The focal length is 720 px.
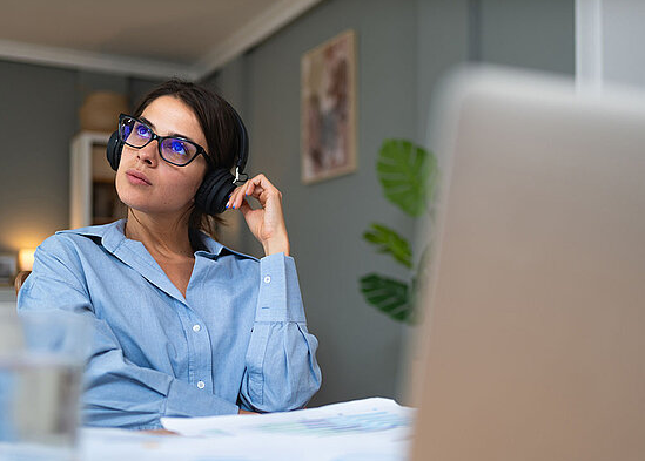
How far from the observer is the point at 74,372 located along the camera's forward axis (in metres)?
0.46

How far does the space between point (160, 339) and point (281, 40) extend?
12.3ft

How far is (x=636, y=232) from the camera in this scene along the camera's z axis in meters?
0.41

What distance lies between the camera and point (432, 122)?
311cm

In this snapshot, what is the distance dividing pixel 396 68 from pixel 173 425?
10.3 feet

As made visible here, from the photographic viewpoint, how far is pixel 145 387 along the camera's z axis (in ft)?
3.71

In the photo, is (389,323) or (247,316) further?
(389,323)

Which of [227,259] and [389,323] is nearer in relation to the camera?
[227,259]

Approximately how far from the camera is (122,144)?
1474mm

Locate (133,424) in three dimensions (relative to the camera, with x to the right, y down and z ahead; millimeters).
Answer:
(-295, 302, 1119)

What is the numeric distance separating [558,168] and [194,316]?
1003 millimetres

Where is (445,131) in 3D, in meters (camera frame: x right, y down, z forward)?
(0.06, -0.05, 0.37)

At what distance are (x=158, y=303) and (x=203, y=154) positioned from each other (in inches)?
13.5

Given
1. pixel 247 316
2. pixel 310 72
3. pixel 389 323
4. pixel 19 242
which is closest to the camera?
pixel 247 316

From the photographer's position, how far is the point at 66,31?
5.00 m

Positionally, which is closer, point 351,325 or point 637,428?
point 637,428

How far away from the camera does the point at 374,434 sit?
26.4 inches

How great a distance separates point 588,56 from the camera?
8.08 ft

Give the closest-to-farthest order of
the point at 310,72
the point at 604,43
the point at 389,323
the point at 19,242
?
the point at 604,43, the point at 389,323, the point at 310,72, the point at 19,242

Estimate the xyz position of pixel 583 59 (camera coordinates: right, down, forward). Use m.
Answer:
(0.90, -0.59, 2.48)

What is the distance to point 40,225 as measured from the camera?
5.42m

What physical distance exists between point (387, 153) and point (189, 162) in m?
1.40

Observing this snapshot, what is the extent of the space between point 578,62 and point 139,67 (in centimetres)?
400
